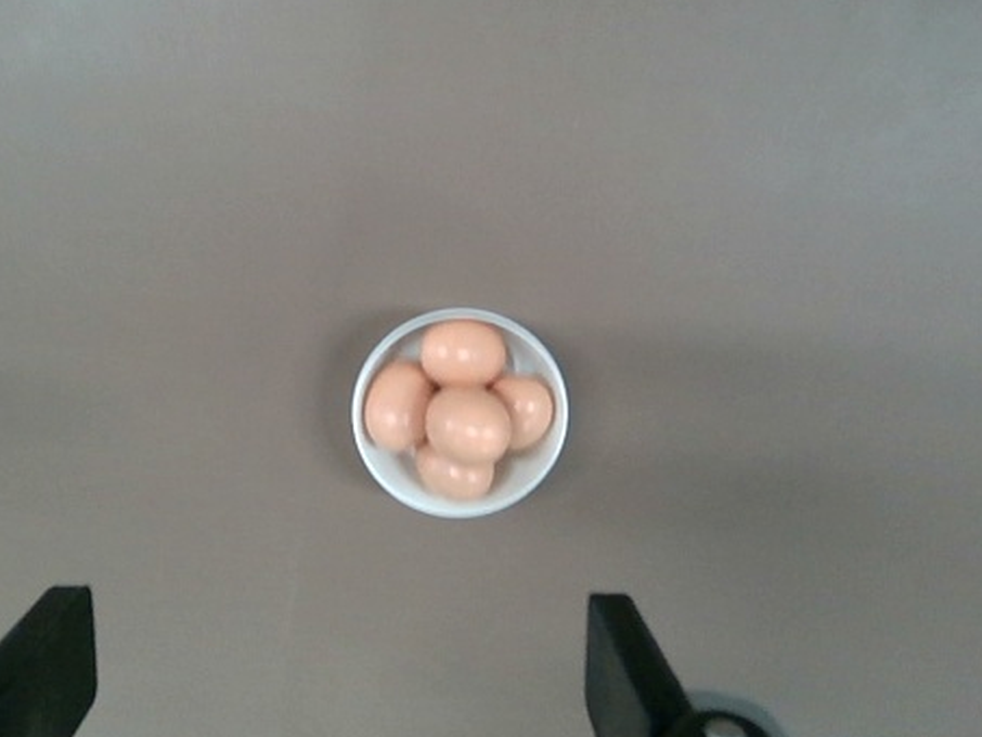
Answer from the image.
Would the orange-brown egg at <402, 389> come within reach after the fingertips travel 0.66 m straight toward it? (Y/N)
Y
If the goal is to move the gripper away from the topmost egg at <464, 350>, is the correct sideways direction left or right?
left
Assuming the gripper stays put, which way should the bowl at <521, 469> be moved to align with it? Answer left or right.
left
